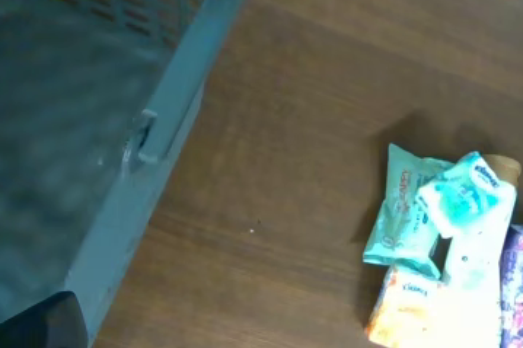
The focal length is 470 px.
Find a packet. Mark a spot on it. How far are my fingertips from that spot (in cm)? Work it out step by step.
Where the fingertips would meet: pixel (316, 315), depth ≈ 9.5 cm
Packet: pixel (402, 239), depth ≈ 46.0 cm
Ahead = object depth - fingertip depth = 46.0 - 9.5 = 36.5 cm
Right of the fingertips ≈ 8.0 cm
Down from the fingertips ≈ 5.5 cm
Straight-line distance = √(ahead² + right² + down²) = √(36.5² + 8.0² + 5.5²) = 37.8 cm
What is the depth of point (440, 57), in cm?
55.4
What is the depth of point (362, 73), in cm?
53.1
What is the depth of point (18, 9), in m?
0.446
